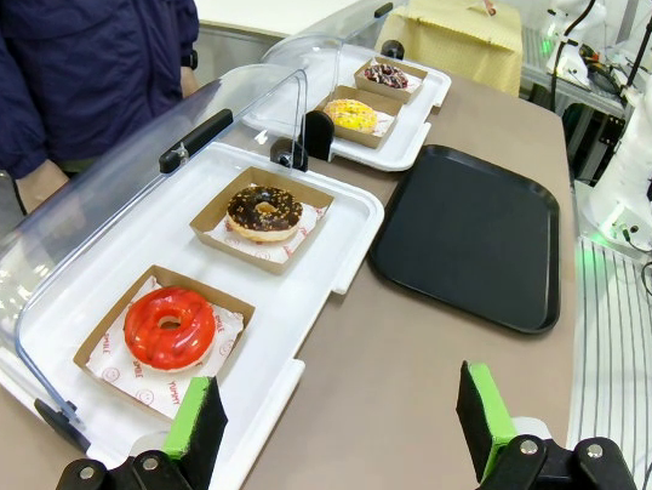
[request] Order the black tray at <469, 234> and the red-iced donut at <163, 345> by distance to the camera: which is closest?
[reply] The red-iced donut
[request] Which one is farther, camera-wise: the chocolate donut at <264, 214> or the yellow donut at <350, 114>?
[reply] The yellow donut
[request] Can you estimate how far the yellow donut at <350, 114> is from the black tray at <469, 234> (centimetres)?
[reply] 30.6 centimetres
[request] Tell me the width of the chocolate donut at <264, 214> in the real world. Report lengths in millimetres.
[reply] 95 millimetres
